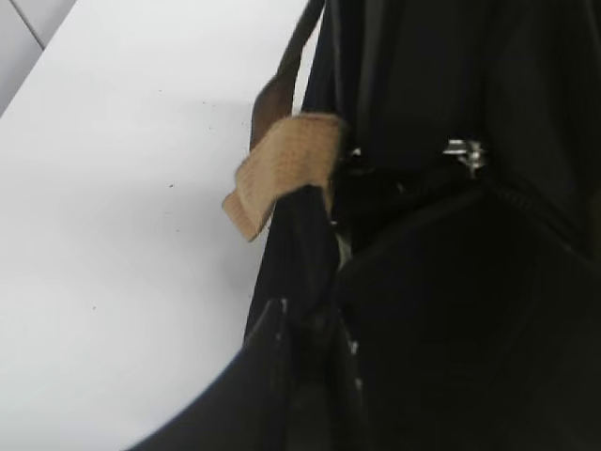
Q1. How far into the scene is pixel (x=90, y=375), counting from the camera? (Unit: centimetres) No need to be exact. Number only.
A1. 21

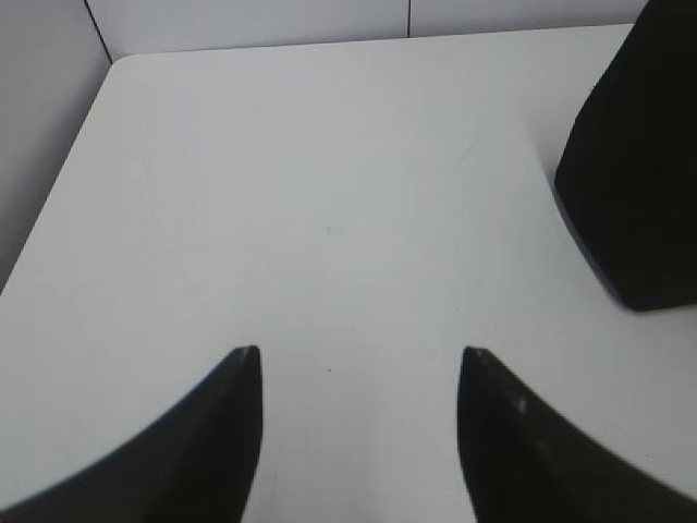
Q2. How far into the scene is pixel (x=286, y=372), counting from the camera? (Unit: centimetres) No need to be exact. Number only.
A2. 33

